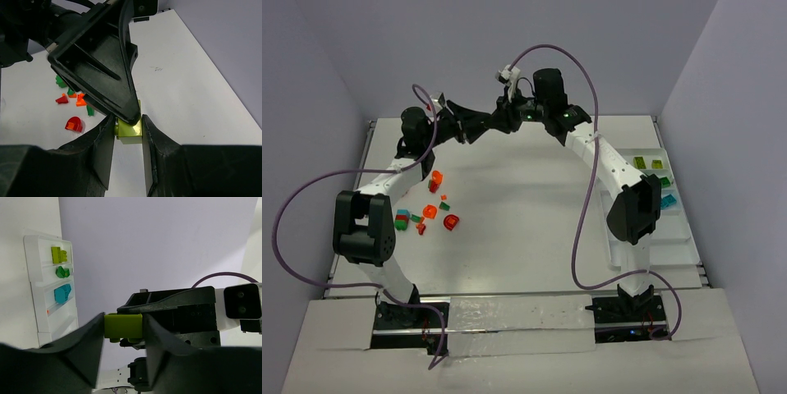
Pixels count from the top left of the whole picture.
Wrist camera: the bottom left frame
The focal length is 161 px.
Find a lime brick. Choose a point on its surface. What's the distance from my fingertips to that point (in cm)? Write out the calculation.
Where the fingertips would meet: pixel (124, 315), depth ~ 14.9 cm
Lime brick: pixel (122, 325), depth ~ 13.2 cm
Ahead = object depth - fingertip depth = 13.2 - 14.9 = -1.7 cm
Right of the fingertips ~ 0.0 cm
Down from the fingertips ~ 0.7 cm
Total distance = sqrt(ahead**2 + right**2 + down**2) = sqrt((-1.7)**2 + 0.0**2 + 0.7**2) = 1.8 cm
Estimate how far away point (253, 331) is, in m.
0.183
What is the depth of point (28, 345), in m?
0.473
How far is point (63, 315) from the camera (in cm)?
71.0
